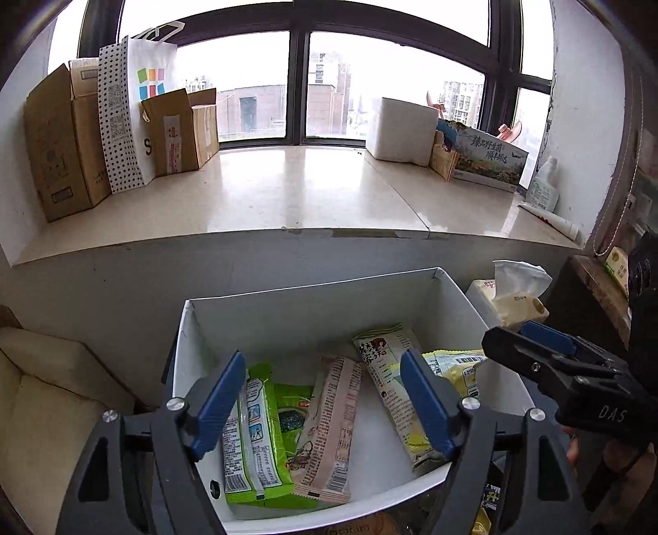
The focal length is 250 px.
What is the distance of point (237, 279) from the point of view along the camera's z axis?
1.128 feet

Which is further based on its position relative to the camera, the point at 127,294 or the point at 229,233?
the point at 127,294

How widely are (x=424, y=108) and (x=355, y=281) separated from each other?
0.560 meters

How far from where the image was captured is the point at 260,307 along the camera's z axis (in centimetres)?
24.7

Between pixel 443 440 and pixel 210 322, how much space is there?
0.784ft

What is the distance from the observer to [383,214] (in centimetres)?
35.8

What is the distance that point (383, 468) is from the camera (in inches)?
8.25

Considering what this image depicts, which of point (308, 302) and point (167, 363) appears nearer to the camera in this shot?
point (308, 302)

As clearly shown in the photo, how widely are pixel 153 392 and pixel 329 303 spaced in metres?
0.684

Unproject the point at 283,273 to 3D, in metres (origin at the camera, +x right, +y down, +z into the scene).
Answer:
(-0.057, -0.016, 0.348)

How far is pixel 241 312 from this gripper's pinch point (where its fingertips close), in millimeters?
143

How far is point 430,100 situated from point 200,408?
87.0 cm

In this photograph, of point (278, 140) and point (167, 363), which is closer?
point (167, 363)

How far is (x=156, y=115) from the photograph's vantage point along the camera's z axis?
1.257 feet

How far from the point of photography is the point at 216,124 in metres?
0.598

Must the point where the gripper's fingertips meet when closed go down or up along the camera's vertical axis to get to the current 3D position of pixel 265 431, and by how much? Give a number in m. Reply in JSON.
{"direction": "down", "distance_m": 0.102}

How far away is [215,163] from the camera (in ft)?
1.787

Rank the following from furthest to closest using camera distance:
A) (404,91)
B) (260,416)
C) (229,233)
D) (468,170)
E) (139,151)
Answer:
(404,91)
(468,170)
(139,151)
(229,233)
(260,416)

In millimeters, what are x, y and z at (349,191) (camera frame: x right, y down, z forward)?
(43, -164, 418)

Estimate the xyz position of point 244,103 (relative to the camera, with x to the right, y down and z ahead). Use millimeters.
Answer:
(-251, -572, 614)

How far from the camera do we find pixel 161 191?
412 mm

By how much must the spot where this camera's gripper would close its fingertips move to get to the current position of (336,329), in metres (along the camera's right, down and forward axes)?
(0.014, 0.017, 0.165)

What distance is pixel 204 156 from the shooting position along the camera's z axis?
53.3cm

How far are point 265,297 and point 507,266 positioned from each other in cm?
31.7

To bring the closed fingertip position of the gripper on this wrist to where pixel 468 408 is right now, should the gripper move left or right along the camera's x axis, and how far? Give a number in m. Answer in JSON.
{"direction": "right", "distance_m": 0.049}

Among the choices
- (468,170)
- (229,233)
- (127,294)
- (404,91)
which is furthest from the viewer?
(404,91)

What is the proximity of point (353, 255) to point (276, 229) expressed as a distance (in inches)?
4.28
